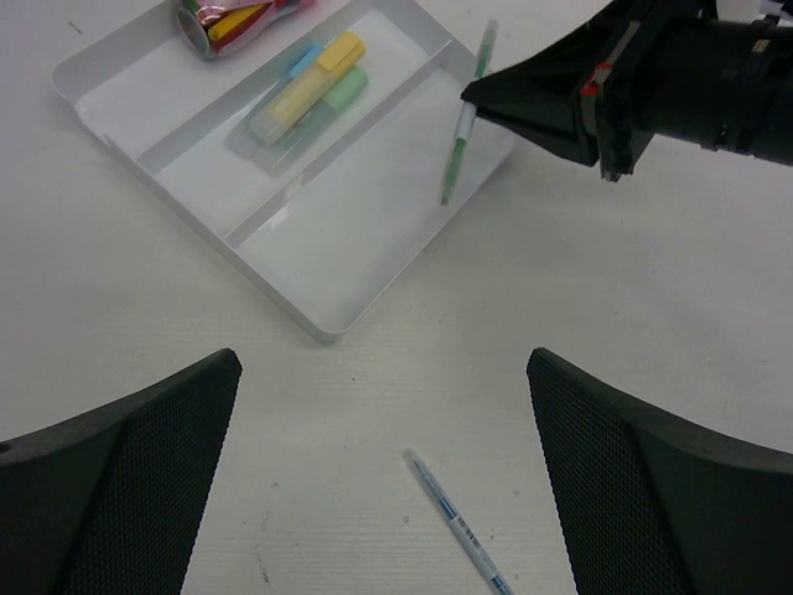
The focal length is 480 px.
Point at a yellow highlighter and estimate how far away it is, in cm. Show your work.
Location: (342, 55)
Edges: (298, 77), (319, 98)
Apparent size = √((319 − 298)² + (98 − 77)²) = 30 px
True size ≈ 2.1 cm
Distance = focal length × true size ÷ apparent size = 480 × 2.1 ÷ 30 = 33.6 cm
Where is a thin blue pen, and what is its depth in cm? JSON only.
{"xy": [461, 529], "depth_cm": 33.5}
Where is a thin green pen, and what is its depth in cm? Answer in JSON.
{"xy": [466, 112], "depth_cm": 30.3}
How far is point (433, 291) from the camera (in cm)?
38.0
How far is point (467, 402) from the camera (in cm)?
36.4
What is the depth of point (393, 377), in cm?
35.5
